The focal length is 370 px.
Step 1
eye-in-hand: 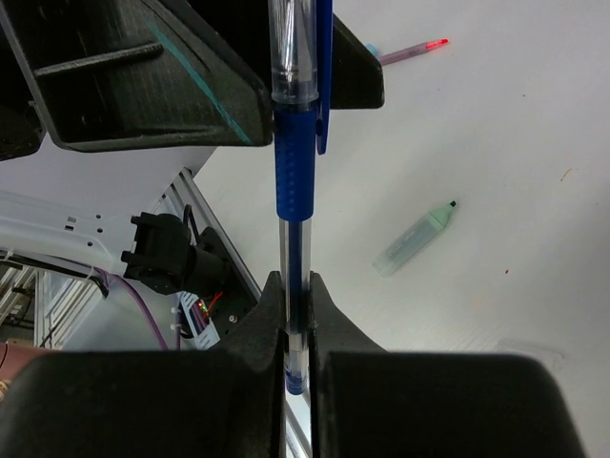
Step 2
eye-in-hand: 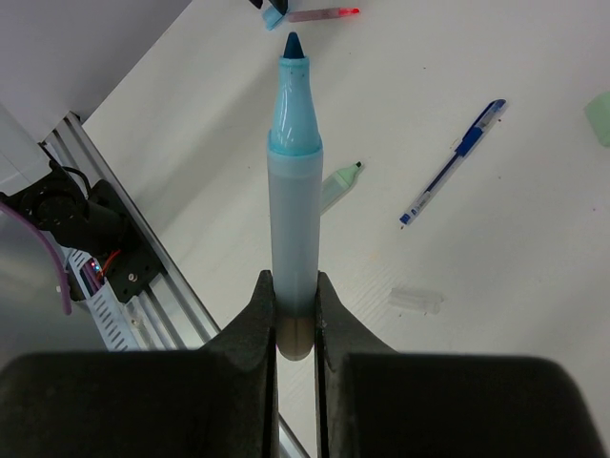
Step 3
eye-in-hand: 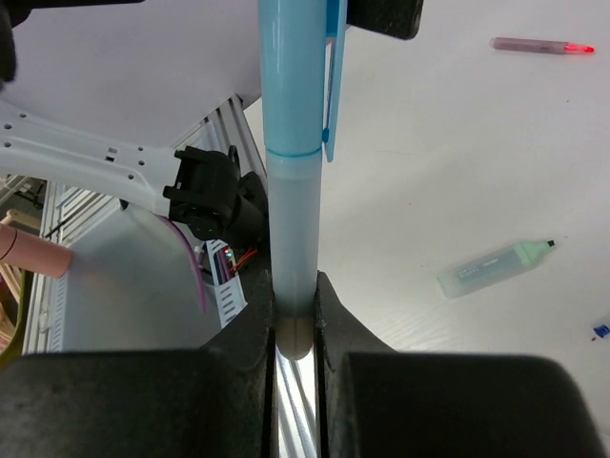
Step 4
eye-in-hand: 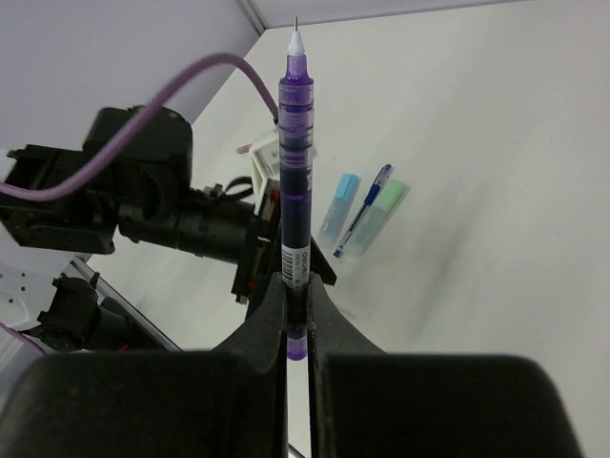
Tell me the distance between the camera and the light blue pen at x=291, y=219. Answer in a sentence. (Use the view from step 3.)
It's about 0.098 m away.

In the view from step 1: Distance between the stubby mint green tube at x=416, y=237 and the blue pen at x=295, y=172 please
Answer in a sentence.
It's about 0.303 m.

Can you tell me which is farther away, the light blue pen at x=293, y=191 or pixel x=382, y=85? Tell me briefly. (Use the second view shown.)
Probably pixel x=382, y=85.

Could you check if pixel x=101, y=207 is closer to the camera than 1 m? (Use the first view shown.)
yes

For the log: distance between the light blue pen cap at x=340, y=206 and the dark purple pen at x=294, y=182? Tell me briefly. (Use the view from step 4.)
Looks like 0.411 m.

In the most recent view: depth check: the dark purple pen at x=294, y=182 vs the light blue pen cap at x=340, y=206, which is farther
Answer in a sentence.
The light blue pen cap is the farther one.

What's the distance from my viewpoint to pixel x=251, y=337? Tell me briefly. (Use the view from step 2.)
Approximately 0.085 m.

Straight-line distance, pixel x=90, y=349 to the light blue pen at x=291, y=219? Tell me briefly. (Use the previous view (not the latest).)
~0.641 m

